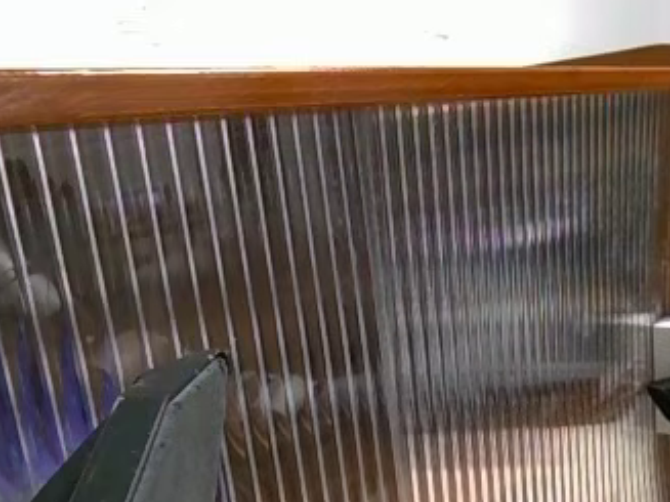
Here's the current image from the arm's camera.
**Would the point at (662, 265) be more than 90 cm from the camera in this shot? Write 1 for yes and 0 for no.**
0

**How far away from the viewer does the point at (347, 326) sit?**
The camera is 24.4 cm from the point at (347, 326).

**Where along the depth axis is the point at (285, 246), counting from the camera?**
Approximately 23.0 cm.

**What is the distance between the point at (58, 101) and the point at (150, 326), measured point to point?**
Best guess: 5.6 cm.

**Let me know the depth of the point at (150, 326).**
Somewhere near 20.2 cm.

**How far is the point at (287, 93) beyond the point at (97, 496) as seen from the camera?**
Approximately 15.0 cm.

